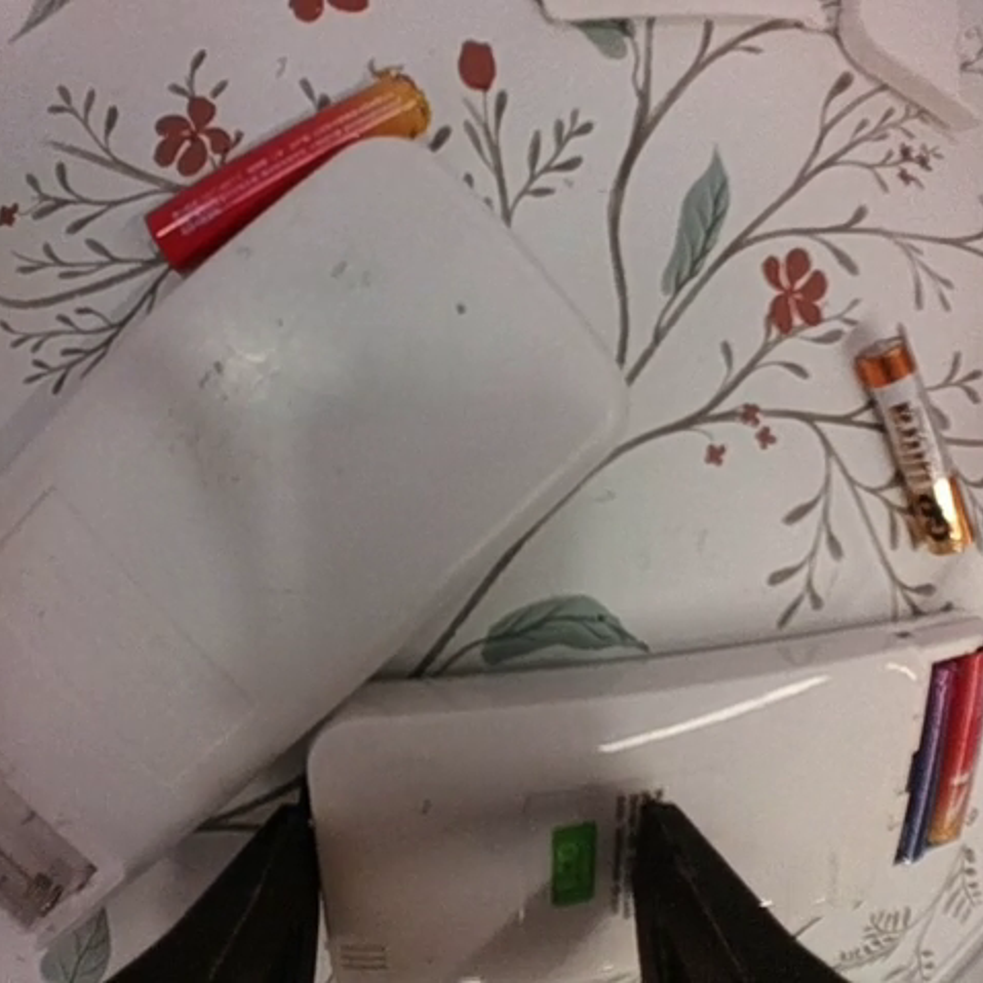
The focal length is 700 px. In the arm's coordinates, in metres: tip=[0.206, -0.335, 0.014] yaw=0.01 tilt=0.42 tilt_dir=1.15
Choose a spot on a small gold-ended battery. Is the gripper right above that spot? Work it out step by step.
Small gold-ended battery: at (887, 368)
Spot straight below the gripper: (477, 835)
Offset right in the image ≈ 0.075 m
Offset up in the image ≈ 0.071 m
Image right, in the arm's axes = (cos(yaw), sin(yaw)) = (cos(0.01), sin(0.01)) = (1.000, 0.010)
Image up, in the arm's axes = (-sin(yaw), cos(yaw)) = (-0.010, 1.000)
Move = offset right × image right + offset up × image up = 0.075 × (1.000, 0.010) + 0.071 × (-0.010, 1.000) = (0.074, 0.072) m
New position = tip + move = (0.206, -0.335) + (0.074, 0.072) = (0.280, -0.263) m
Length of the move = √(0.074² + 0.072²) = 0.103 m
Lined up (within 0.02 m)? 0.103 ≥ 0.02, so no
